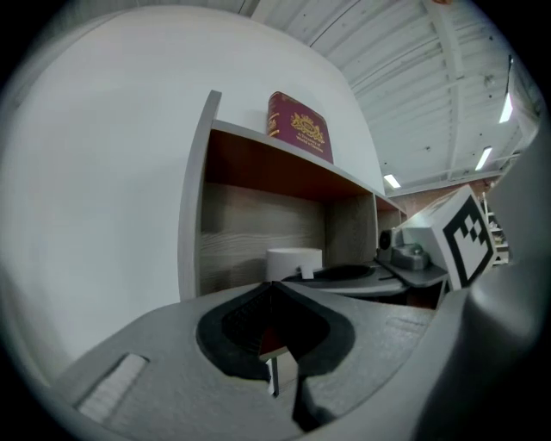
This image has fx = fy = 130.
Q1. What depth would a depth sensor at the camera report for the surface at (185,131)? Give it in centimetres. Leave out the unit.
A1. 18.7

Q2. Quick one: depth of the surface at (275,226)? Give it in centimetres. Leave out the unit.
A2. 26.4

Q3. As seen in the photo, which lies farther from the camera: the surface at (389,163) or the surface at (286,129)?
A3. surface at (389,163)

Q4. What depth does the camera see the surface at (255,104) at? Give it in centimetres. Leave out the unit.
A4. 26.7

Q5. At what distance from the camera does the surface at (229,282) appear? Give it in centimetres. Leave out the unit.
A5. 20.6

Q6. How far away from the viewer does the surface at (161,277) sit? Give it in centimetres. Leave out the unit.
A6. 15.2

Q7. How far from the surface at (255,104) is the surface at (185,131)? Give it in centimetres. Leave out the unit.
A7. 19.2

